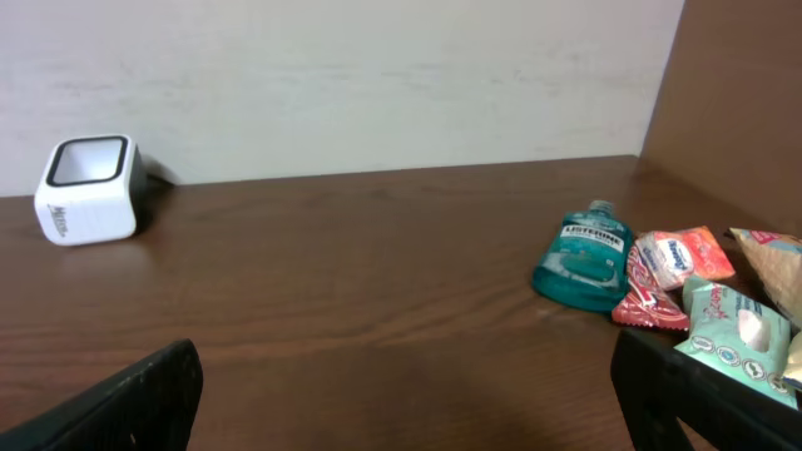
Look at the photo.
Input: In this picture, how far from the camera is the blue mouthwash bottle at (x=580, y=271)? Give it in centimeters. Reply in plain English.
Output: In this image, the depth of the blue mouthwash bottle at (x=580, y=271) is roughly 35.7 centimeters.
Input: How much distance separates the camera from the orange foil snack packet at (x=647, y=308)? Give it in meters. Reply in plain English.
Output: The range from the camera to the orange foil snack packet at (x=647, y=308) is 0.327 meters.
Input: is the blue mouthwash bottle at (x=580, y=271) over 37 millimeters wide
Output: Yep
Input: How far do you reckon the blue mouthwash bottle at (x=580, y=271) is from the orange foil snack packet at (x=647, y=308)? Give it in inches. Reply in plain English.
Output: distance from the blue mouthwash bottle at (x=580, y=271) to the orange foil snack packet at (x=647, y=308) is roughly 2.3 inches
